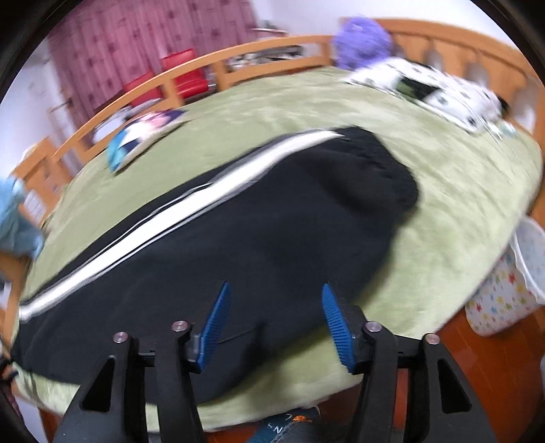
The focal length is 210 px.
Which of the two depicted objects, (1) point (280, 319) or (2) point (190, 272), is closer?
(1) point (280, 319)

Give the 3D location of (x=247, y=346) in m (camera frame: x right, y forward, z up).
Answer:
(-0.023, 0.147, -0.089)

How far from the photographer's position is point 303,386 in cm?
13.8

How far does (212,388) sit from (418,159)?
41.8 centimetres

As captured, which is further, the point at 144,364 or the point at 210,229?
the point at 210,229

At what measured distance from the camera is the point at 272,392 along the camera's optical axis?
0.456ft

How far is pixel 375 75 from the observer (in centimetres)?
62.3

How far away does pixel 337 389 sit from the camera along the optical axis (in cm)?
13.1

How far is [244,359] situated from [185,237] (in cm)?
15.1

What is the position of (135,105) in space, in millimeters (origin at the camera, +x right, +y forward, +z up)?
(-1430, 1489, 1293)

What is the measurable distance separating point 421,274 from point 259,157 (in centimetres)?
24.3

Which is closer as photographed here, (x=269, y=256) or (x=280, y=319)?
(x=280, y=319)

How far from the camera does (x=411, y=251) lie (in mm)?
192

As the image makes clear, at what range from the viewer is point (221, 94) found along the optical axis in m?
0.86

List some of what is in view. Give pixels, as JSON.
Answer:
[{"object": "white spotted cloth", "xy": [439, 92]}]

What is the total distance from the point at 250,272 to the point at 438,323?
7.36 inches

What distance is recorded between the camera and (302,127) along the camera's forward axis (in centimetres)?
42.5

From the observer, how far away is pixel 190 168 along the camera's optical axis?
0.41 m
